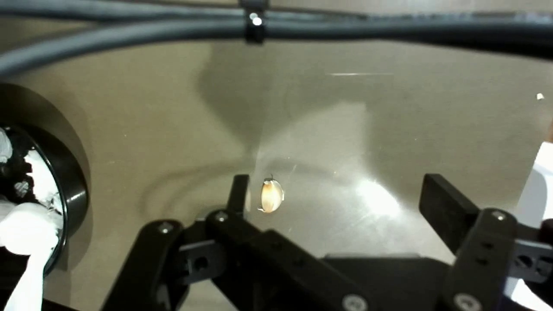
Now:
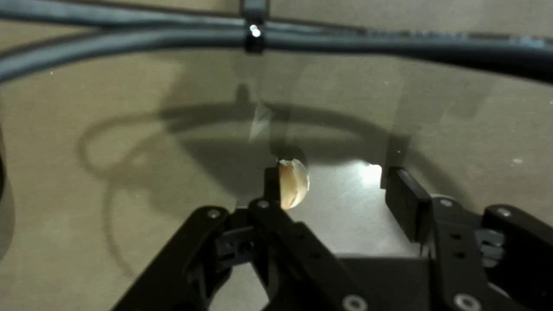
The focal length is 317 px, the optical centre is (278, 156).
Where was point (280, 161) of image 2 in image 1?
[264, 182]
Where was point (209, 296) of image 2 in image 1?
on the gripper
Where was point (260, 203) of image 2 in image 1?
on the gripper
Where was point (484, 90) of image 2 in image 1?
[378, 135]
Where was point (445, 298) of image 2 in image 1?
on the gripper
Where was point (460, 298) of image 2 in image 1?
on the gripper
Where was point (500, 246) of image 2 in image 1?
on the gripper
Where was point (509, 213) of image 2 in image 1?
on the gripper
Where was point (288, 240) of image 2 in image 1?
on the gripper
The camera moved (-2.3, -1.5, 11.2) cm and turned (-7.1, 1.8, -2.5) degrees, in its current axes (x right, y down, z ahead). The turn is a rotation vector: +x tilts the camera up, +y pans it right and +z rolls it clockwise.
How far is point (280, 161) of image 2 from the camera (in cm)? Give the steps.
Match in image 1: (264, 182)
Lens distortion: small
Corrected for the turn = (264, 182) rotated by (7.1, -1.8, 2.5) degrees = (254, 142)
Parallax in x = 254 - 280 = -26 px
Pixels from centre = 254 - 278 = -24 px
Depth = (focal length · move right - pixels from centre · move ahead) / parallax = (317 · (-2.3) - (-24) · 11.2) / (-26) = (-729.1 - (-268.8)) / (-26) = -460.3 / (-26) = 17.7 cm
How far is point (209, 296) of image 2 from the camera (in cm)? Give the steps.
Match in image 1: it moves with the camera, so can't triangulate
Depth by eye ≈ 10.5 cm
